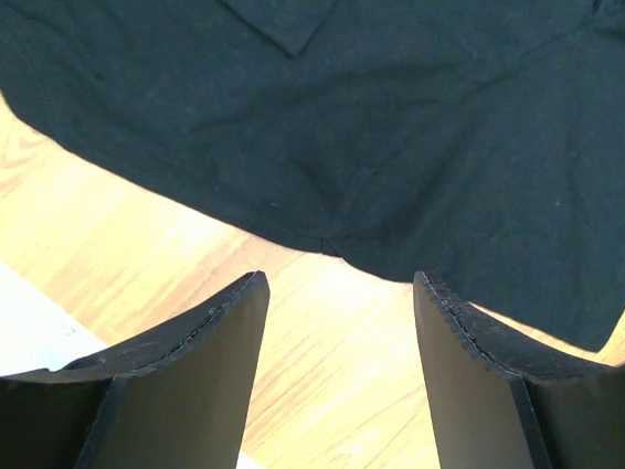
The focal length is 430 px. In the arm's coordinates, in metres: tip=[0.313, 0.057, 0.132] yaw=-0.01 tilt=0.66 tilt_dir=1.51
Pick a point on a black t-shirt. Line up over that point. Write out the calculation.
Black t-shirt: at (489, 128)
Going straight down, the gripper lands at: (339, 216)
Offset right in the picture ~ 0.090 m
Offset up in the picture ~ 0.052 m
Picture right, in the arm's axes = (cos(yaw), sin(yaw)) = (cos(-0.01), sin(-0.01)) = (1.000, -0.010)
Picture up, in the arm's axes = (-sin(yaw), cos(yaw)) = (0.010, 1.000)
Move = offset right * picture right + offset up * picture up = 0.090 * (1.000, -0.010) + 0.052 * (0.010, 1.000) = (0.091, 0.051) m
Target = tip + move = (0.313, 0.057) + (0.091, 0.051) = (0.404, 0.108) m
Length of the move = sqrt(0.091**2 + 0.051**2) = 0.104 m
Lined up already (within 0.02 m)? 0.104 >= 0.02, so no
